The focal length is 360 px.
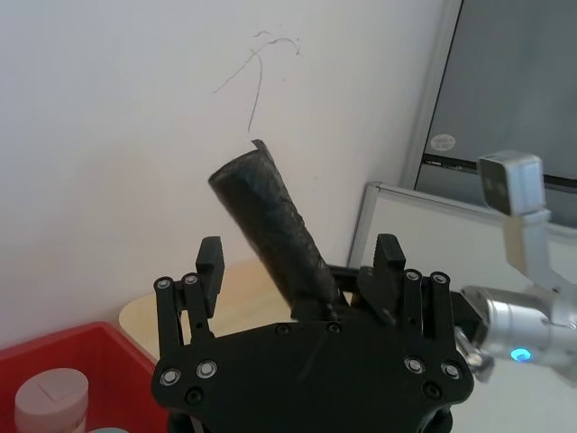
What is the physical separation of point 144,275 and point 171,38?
288 mm

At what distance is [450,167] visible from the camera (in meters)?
0.991

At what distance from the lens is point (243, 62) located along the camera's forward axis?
487mm

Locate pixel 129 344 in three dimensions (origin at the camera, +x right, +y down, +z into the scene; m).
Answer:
(-0.168, 0.134, 0.374)

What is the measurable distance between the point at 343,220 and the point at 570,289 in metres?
0.592

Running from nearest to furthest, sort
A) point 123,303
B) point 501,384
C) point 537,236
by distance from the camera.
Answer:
point 537,236 < point 123,303 < point 501,384

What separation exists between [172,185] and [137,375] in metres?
0.225

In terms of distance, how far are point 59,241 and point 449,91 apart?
1.028 meters

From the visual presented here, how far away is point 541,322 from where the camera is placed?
273 millimetres

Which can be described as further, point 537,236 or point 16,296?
point 16,296

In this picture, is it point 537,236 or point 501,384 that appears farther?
point 501,384

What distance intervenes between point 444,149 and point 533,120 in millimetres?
217

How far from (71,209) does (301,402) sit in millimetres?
352

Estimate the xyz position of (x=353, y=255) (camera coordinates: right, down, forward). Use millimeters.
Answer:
(175, 100, 942)

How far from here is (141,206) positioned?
0.428 meters

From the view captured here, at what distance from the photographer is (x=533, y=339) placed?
0.892 ft

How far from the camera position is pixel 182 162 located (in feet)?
1.505

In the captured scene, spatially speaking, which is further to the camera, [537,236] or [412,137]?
[412,137]

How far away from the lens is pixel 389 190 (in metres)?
0.886

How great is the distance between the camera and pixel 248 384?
10.3cm

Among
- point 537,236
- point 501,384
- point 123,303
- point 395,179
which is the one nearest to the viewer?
point 537,236

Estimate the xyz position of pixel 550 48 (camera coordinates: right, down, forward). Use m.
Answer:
(0.650, -0.420, 0.870)

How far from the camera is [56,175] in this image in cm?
34.2
